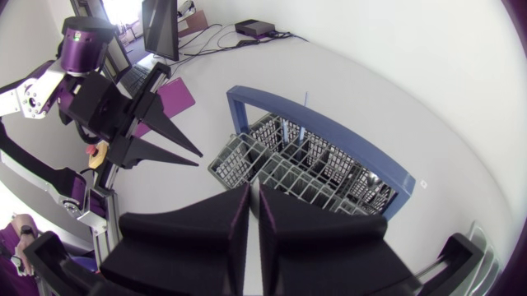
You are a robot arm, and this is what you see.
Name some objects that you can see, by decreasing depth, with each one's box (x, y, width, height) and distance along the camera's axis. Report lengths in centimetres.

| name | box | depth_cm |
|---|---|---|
| black keyboard | [120, 64, 31, 33] | 80.8 |
| black computer monitor | [142, 0, 37, 61] | 67.0 |
| purple notebook | [135, 77, 60, 60] | 60.8 |

